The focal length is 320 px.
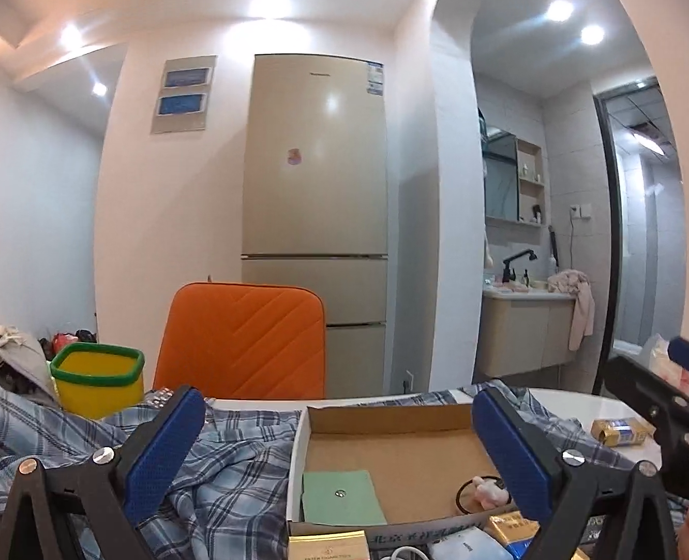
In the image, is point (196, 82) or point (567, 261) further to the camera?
point (567, 261)

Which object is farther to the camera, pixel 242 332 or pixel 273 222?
pixel 273 222

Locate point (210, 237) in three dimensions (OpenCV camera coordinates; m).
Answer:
(-0.659, -0.214, 1.469)

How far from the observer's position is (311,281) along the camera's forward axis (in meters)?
1.087

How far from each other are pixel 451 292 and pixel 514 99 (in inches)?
66.06

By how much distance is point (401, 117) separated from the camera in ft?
5.181

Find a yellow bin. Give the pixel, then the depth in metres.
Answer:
[97,378], 0.285 metres

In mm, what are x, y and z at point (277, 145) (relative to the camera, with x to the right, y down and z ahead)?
(-231, -475, 1030)

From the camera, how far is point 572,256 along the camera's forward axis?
5.687 ft

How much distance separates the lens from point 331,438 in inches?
13.78

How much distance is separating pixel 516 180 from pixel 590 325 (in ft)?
3.341

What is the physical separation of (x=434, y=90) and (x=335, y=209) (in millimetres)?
771

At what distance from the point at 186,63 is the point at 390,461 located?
79.52 inches

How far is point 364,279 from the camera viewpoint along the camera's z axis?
1.129 m

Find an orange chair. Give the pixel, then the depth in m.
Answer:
[244, 344], 0.554 m

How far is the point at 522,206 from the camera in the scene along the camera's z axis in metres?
1.828

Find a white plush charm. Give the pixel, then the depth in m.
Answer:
(480, 489), 0.226 m

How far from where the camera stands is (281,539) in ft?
0.606

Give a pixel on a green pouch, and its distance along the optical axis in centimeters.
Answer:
[340,497], 24.5 centimeters

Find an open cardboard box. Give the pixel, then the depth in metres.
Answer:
(389, 414), 0.361 metres

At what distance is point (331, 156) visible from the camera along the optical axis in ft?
3.522

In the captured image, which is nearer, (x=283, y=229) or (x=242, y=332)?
(x=242, y=332)

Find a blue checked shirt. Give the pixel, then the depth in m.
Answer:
(234, 468), 0.282 m
